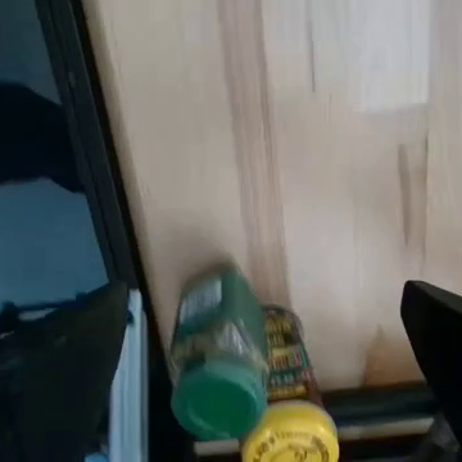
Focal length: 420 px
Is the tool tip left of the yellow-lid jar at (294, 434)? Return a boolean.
true
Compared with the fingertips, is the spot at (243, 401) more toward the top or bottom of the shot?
bottom
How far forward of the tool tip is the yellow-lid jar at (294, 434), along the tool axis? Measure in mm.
60 mm
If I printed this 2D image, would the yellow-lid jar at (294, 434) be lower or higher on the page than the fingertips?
lower
